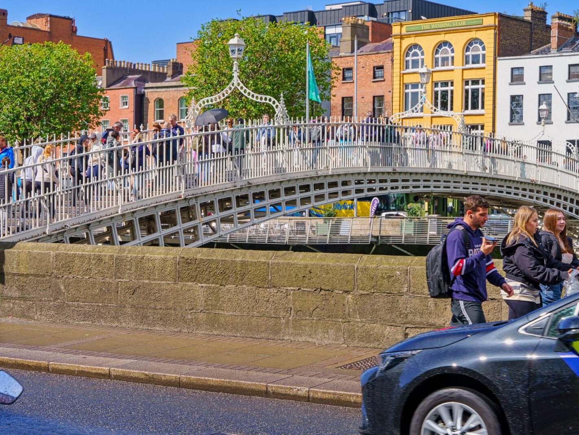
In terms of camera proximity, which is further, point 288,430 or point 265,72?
point 265,72

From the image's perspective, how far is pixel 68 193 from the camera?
648 inches

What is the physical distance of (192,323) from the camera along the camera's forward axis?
11.2m

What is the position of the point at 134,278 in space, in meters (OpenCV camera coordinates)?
(-1.99, 0.78, 11.52)

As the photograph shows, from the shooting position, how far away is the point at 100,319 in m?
11.9

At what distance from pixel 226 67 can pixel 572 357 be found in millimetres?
52700

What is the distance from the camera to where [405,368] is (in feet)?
18.8

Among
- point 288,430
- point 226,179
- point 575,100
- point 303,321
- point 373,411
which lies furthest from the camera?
point 575,100

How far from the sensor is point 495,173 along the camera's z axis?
32.8 m

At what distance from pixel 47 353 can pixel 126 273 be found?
1.97 metres

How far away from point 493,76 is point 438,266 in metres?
55.0

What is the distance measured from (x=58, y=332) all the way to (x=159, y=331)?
129 cm

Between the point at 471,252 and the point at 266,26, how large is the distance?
5780 cm

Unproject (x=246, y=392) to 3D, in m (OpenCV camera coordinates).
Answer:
(-0.39, 1.60, 8.26)

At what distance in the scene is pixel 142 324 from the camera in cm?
1156

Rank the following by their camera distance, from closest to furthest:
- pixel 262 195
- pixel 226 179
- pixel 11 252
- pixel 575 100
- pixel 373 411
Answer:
pixel 373 411, pixel 11 252, pixel 226 179, pixel 262 195, pixel 575 100

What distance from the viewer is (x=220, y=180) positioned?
66.8 ft

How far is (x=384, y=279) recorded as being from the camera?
32.1 ft

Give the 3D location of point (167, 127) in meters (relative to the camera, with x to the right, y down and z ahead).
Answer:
(-3.00, -2.20, 22.12)

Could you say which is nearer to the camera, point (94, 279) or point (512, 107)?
point (94, 279)

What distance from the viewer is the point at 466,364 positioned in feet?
17.8

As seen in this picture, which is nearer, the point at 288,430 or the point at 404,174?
the point at 288,430

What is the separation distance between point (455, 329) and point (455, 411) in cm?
69
